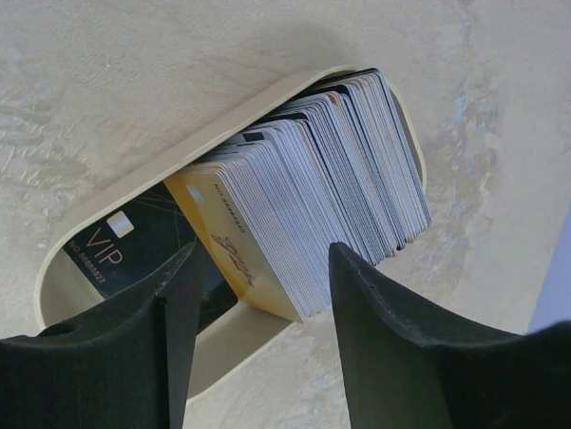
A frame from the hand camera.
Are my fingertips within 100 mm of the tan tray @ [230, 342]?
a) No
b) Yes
b
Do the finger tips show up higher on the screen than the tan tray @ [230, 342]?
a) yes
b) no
a
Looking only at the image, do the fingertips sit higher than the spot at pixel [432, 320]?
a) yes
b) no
a
